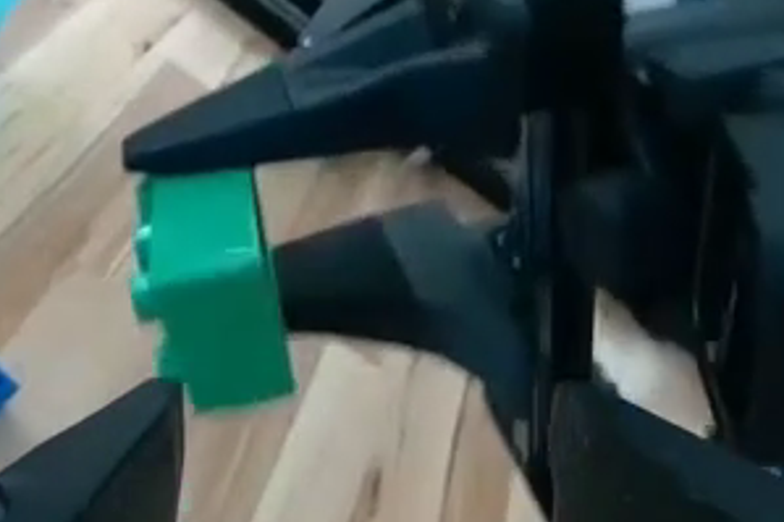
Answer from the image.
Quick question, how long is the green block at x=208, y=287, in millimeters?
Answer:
43
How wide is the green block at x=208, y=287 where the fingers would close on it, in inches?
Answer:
0.9
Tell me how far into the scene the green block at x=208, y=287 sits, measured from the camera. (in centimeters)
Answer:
13.7
